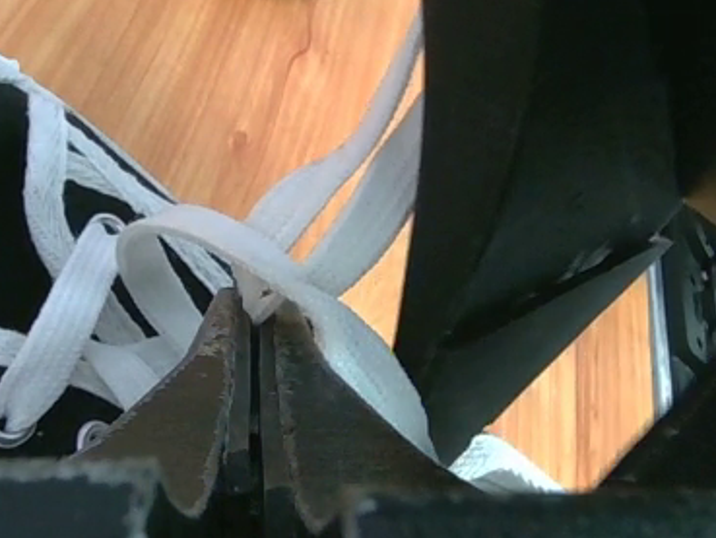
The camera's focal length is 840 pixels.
Prompt: between the spot at (6, 45) and the spot at (22, 290) which is further from camera
Tell me briefly.
Response: The spot at (6, 45) is the farther one.

Prompt: If I drew a straight line from the spot at (526, 94) to the spot at (6, 45), how long would it be (centimeters)? Tell me briefly.
Response: Straight line: 15.3 cm.

Prompt: Depth of the spot at (491, 214) from the viewer (centimeters)? Tell me briefly.
Response: Close to 10.5 cm.

